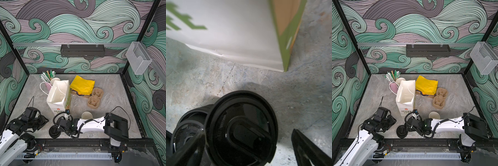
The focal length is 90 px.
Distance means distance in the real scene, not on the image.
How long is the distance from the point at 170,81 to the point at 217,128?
17.4cm

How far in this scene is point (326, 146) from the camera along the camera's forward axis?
0.110 m

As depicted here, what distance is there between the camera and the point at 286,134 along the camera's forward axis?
12.5 cm

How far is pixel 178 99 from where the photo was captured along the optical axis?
7.57 inches

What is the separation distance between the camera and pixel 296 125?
121mm

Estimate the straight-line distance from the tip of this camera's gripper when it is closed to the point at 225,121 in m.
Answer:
0.029

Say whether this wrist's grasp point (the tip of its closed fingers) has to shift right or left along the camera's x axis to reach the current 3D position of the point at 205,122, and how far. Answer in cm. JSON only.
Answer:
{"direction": "left", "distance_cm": 4.8}

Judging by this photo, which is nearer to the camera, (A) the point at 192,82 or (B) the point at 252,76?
(B) the point at 252,76

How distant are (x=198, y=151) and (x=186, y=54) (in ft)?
0.565

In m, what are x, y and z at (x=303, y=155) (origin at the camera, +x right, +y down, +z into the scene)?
(0.050, 0.061, 0.086)

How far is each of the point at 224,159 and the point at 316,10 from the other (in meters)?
0.192

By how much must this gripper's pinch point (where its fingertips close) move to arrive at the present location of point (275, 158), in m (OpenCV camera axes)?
(0.037, 0.046, 0.034)

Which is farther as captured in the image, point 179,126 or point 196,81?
point 196,81

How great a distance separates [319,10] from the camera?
0.112 m

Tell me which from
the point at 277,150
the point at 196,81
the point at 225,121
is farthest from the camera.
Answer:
the point at 196,81

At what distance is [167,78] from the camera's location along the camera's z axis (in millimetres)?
205

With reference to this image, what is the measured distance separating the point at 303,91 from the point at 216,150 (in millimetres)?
120

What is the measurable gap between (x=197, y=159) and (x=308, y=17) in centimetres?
18.1

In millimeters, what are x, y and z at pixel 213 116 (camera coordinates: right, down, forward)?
(-40, 36, 105)

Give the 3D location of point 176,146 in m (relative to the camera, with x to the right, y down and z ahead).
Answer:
(-0.099, 0.081, 0.126)

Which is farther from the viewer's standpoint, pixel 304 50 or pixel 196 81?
pixel 196 81

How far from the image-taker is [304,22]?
11.7 cm

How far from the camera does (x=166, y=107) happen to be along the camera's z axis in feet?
0.674

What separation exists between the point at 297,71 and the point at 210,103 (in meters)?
0.146

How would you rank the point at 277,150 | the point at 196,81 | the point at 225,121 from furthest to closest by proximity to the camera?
the point at 196,81, the point at 277,150, the point at 225,121

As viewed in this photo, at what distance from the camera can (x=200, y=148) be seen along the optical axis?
0.082 m

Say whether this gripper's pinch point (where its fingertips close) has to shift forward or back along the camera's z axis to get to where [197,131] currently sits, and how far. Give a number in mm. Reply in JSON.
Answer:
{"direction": "forward", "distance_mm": 23}
